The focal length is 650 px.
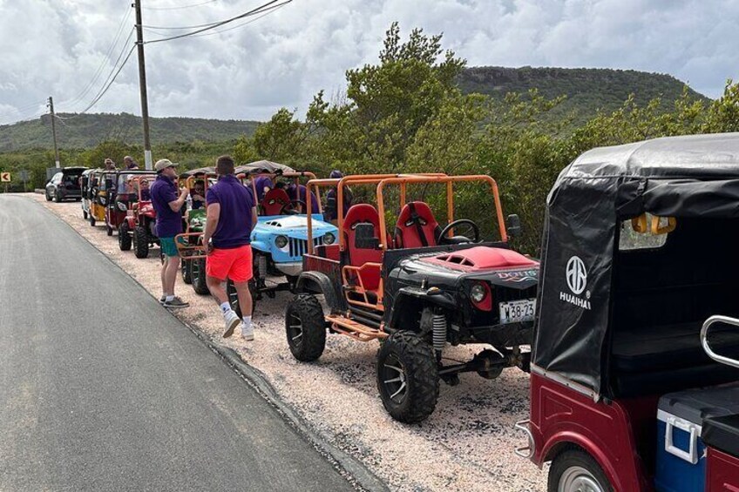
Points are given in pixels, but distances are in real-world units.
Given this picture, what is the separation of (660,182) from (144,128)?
25227 mm

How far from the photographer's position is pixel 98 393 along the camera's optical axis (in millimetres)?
6066

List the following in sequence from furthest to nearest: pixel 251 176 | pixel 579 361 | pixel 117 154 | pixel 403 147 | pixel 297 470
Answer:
pixel 117 154
pixel 403 147
pixel 251 176
pixel 297 470
pixel 579 361

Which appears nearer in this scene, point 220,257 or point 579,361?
point 579,361

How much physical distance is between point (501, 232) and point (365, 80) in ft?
50.7

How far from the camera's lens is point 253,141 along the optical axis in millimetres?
23906

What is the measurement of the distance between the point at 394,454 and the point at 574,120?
30.4 feet

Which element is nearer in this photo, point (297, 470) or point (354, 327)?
point (297, 470)

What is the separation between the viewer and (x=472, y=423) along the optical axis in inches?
205

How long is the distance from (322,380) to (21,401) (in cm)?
270

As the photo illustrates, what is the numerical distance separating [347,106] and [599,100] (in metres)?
37.1

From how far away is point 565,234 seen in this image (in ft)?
10.6

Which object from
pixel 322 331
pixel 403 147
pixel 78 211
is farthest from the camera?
pixel 78 211

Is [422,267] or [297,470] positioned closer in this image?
[297,470]

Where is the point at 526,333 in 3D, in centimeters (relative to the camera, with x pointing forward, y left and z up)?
(519, -125, -69)

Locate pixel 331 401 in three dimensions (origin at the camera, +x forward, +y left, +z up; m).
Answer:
(5.74, 0.33, -1.36)

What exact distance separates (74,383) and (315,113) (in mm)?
15163

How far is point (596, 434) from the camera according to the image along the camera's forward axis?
3041 millimetres

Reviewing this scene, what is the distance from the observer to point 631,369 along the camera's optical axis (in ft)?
10.2

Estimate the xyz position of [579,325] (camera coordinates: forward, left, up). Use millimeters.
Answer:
(3119, -999, -378)

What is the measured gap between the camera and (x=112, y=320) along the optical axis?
354 inches

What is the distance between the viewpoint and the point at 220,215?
24.4ft

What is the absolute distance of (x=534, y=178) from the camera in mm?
10359
